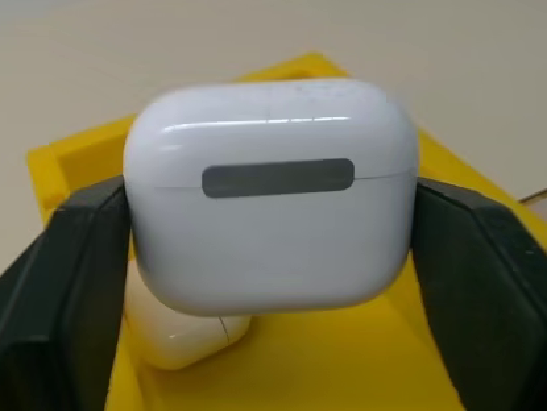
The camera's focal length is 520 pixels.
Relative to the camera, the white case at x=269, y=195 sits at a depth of 0.088 metres.
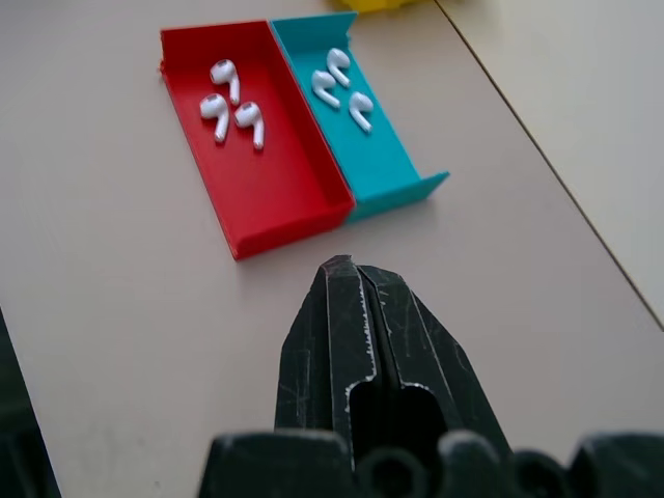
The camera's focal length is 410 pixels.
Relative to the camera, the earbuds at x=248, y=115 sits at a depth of 0.262 metres.
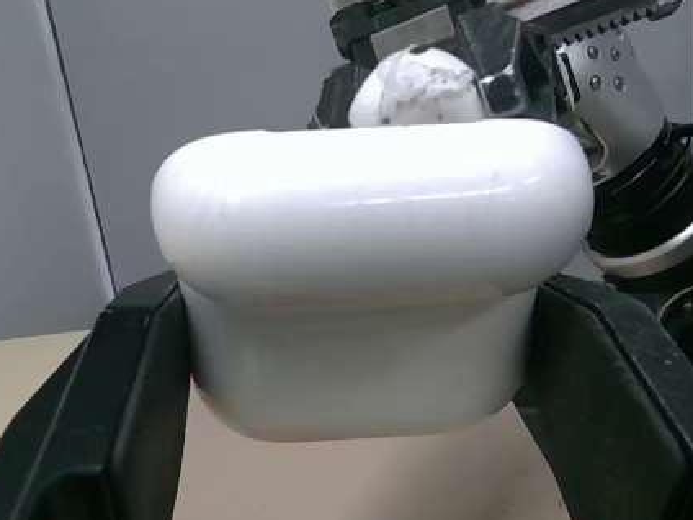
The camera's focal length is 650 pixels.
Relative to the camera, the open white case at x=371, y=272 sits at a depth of 0.073 metres.
